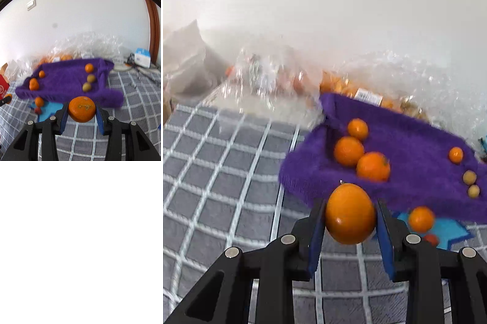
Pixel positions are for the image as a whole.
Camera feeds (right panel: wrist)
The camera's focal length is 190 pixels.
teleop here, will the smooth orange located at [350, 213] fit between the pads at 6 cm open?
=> Yes
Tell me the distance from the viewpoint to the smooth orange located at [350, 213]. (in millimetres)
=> 99 mm
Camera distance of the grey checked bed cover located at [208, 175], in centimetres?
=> 16.7 cm
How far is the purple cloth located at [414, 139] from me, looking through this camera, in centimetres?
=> 36.8 cm
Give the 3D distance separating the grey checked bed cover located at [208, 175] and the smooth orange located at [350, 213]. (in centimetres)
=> 17.2 cm
